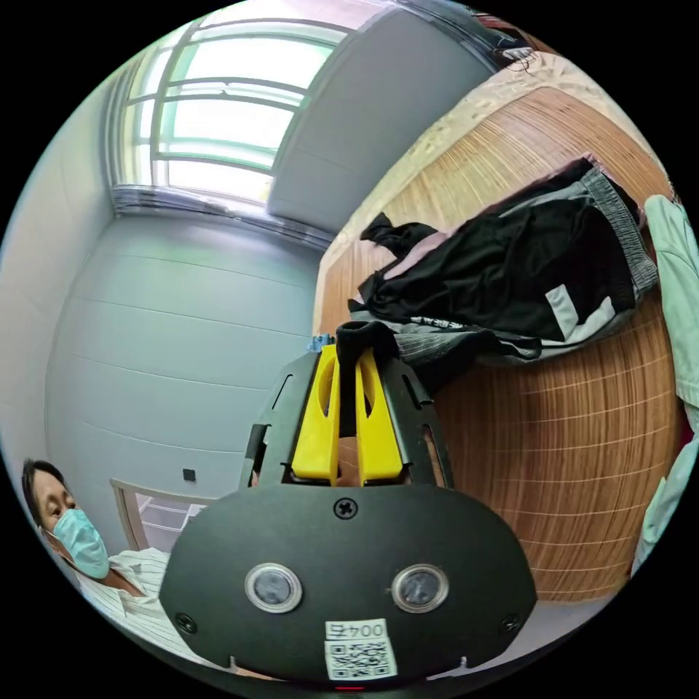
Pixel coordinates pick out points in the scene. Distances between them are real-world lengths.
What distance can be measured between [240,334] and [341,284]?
43.69 inches

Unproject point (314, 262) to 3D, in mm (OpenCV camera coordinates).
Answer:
(-421, -1074, 2201)

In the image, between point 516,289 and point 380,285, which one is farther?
point 380,285

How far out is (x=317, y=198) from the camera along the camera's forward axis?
62.53 inches

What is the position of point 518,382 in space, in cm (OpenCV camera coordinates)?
(32.2, 5.3, 30.8)

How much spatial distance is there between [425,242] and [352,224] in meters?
0.81

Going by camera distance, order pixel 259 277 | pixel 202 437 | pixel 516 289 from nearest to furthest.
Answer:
1. pixel 516 289
2. pixel 202 437
3. pixel 259 277

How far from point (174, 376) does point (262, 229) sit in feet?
5.61

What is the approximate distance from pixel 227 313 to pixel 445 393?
1.86m

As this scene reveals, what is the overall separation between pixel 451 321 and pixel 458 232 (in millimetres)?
229

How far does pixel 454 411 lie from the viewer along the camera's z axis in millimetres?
422

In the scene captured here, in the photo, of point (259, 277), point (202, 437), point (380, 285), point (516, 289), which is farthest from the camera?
point (259, 277)

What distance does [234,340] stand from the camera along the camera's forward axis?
1619 millimetres

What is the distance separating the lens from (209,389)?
56.23 inches

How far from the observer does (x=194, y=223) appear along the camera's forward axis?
1576 millimetres

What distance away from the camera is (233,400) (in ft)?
4.94

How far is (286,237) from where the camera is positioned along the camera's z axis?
1964 millimetres

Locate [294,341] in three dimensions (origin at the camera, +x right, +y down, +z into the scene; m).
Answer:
(-0.538, -0.131, 1.883)

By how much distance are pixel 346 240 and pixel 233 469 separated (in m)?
1.93

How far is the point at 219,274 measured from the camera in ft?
5.44

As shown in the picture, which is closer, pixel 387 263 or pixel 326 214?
pixel 387 263

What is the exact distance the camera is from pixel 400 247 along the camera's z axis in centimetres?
65.1
